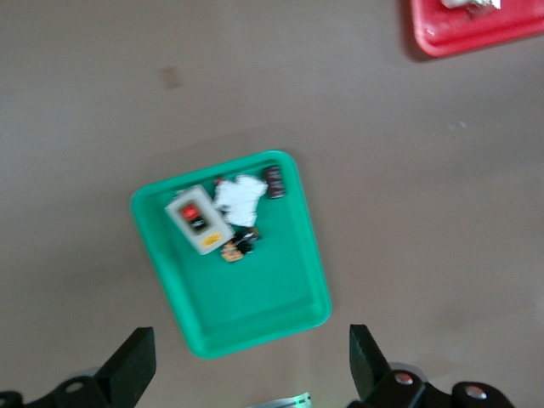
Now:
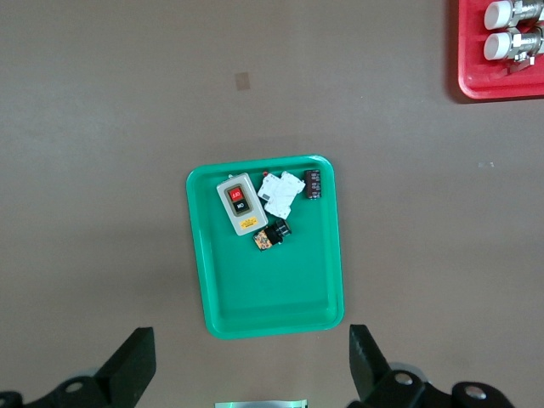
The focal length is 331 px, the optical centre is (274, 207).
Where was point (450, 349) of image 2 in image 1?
[440, 317]
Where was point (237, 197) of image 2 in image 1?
[192, 215]
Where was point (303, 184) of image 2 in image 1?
[263, 184]
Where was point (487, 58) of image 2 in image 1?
[447, 6]
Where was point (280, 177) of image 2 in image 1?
[236, 182]
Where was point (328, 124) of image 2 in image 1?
[279, 111]
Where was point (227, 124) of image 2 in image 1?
[164, 131]
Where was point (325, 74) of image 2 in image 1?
[266, 53]
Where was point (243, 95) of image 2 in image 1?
[175, 94]
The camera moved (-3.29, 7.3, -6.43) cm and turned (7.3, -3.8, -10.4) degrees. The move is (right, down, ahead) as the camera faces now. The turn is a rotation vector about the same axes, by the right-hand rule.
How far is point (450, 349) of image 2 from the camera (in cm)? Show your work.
In image 1: (440, 317)
Lens distortion: small
With the camera's turn undone = (440, 317) rotated by (-7.3, 3.8, 10.4) degrees = (450, 405)
Shift in y = 405 - 349 = 56 px
Pixels from centre = 405 - 207 = 198 px
Depth = (focal length · move down - pixels from centre · move ahead) / shift = (331 · 7.3 - 198 · (-6.43)) / 56 = (2416.3 - (-1273.14)) / 56 = 3689.44 / 56 = 65.9 cm
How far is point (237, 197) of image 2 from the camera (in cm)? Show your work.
In image 1: (192, 215)
Lens distortion: small
With the camera's turn undone = (192, 215) rotated by (-7.3, 3.8, 10.4) degrees = (210, 244)
Shift in y = 244 - 197 = 47 px
Pixels from centre = 244 - 207 = 37 px
Depth = (focal length · move down - pixels from centre · move ahead) / shift = (331 · 7.3 - 37 · (-6.43)) / 47 = (2416.3 - (-237.91)) / 47 = 2654.21 / 47 = 56.5 cm
